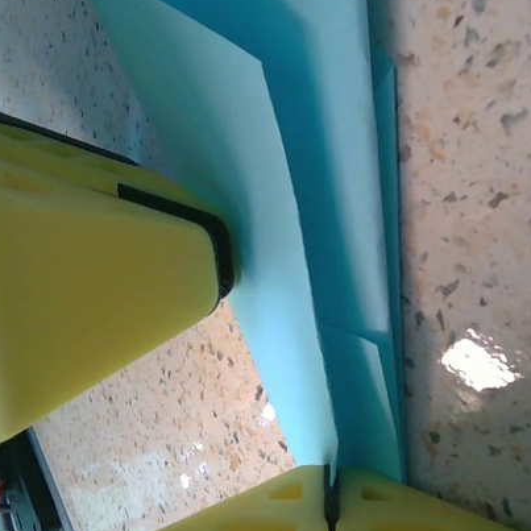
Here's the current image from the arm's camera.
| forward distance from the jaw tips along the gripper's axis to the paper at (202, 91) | 3.4 centimeters |
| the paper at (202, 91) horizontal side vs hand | left |
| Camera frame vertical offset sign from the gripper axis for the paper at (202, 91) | up |
